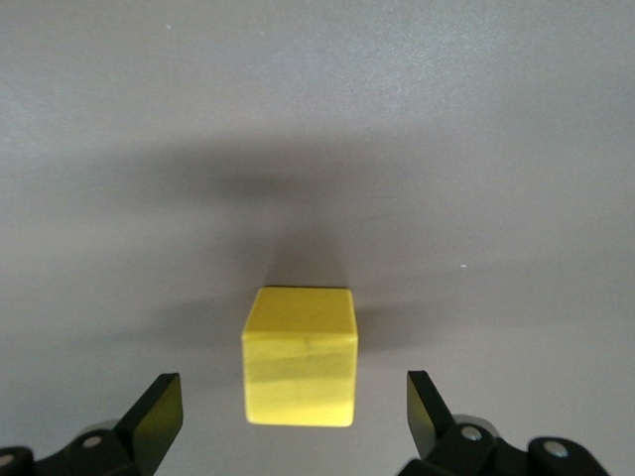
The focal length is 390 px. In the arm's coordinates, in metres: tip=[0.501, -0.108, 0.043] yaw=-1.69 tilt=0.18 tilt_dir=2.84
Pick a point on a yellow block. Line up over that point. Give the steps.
Yellow block: at (299, 355)
Spot straight below the gripper: (295, 373)
Offset right in the picture: about 0.001 m
Offset up in the picture: about 0.008 m
Picture right, in the arm's axes = (cos(yaw), sin(yaw)) = (cos(-1.69), sin(-1.69)) = (-0.119, -0.993)
Picture up, in the arm's axes = (-sin(yaw), cos(yaw)) = (0.993, -0.119)
Move = offset right * picture right + offset up * picture up = 0.001 * (-0.119, -0.993) + 0.008 * (0.993, -0.119) = (0.008, -0.002) m
Target = tip + move = (0.501, -0.108) + (0.008, -0.002) = (0.509, -0.110) m
Length of the move = sqrt(0.008^2 + (-0.002)^2) = 0.008 m
Lined up to begin with (within 0.02 m)? 0.008 < 0.02, so yes
